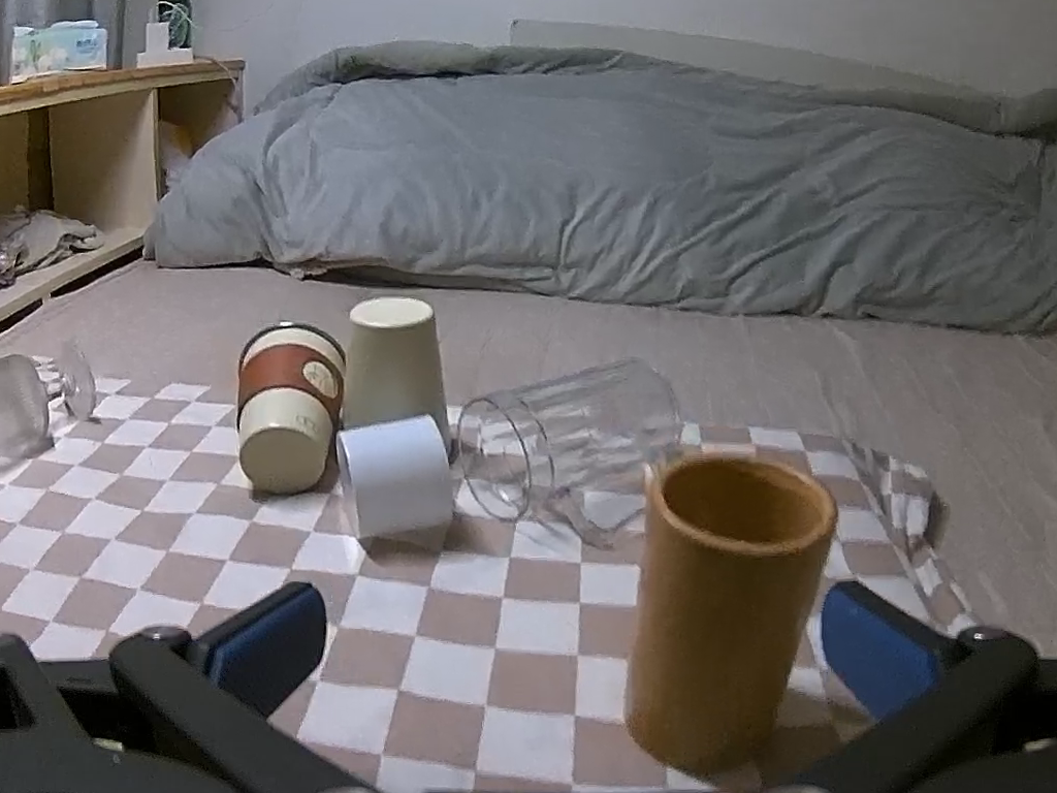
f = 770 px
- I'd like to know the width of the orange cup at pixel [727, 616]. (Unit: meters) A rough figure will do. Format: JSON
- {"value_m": 0.06}
